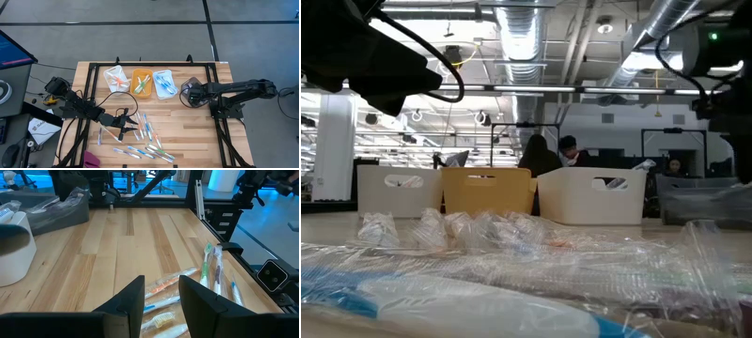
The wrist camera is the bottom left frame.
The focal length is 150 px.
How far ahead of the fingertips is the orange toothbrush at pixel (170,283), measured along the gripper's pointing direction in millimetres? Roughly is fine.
148 millimetres
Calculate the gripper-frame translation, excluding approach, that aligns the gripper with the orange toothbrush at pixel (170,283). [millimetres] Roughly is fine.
27 millimetres to the right, 89 millimetres down
